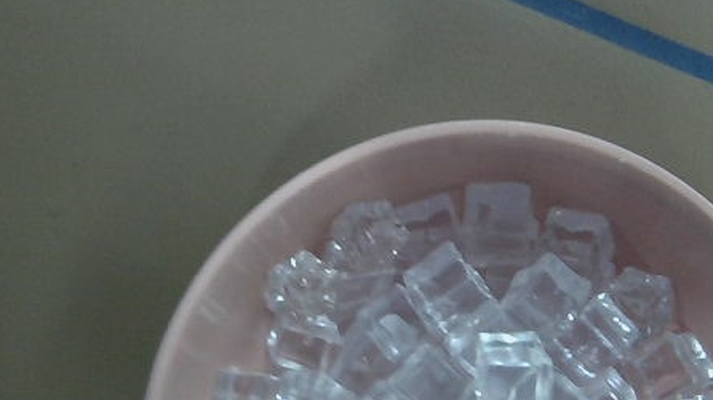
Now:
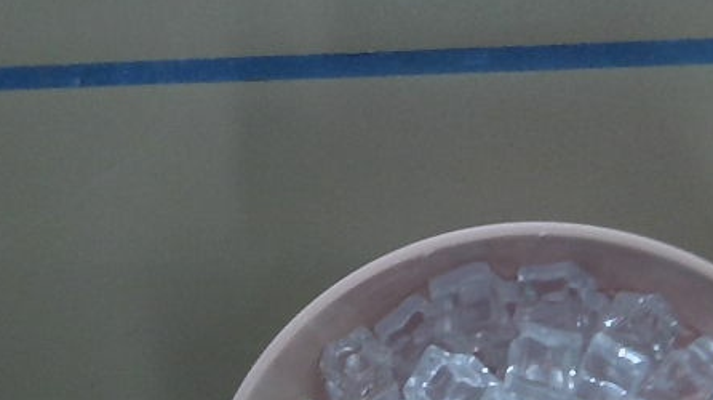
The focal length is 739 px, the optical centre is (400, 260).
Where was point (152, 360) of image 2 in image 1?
[146, 165]
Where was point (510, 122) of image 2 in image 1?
[581, 83]
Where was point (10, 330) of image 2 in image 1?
[10, 76]
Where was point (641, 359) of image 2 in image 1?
[632, 330]
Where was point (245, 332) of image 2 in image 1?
[251, 174]
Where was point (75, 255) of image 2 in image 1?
[112, 29]
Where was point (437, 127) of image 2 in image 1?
[514, 58]
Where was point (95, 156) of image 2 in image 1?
out of view
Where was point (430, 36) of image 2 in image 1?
out of view
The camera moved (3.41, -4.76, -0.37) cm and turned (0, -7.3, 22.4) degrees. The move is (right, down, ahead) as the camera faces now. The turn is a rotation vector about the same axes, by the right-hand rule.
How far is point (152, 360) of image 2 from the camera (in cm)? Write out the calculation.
In image 1: (146, 165)
Lens distortion: small
With the camera's turn undone = (146, 165) rotated by (0, 7.3, -22.4) degrees = (229, 251)
Shift in y = 251 - 360 = -109 px
Pixels from centre = 251 - 260 = -9 px
Depth = (focal length × move down - pixels from centre × move ahead) / shift = (739 × (-4.76) - (-9) × (-0.37)) / (-109) = (-3517.64 - 3.33) / (-109) = -3520.97 / (-109) = 32.3 cm
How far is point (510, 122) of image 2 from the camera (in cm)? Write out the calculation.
In image 1: (581, 83)
Lens distortion: small
With the camera's turn undone = (581, 83) rotated by (0, 7.3, -22.4) degrees = (597, 1)
Shift in y = 1 - 122 = -121 px
Pixels from centre = 1 - 260 = -259 px
Depth = (focal length × move down - pixels from centre × move ahead) / shift = (739 × (-4.76) - (-259) × (-0.37)) / (-121) = (-3517.64 - 95.83) / (-121) = -3613.47 / (-121) = 29.9 cm
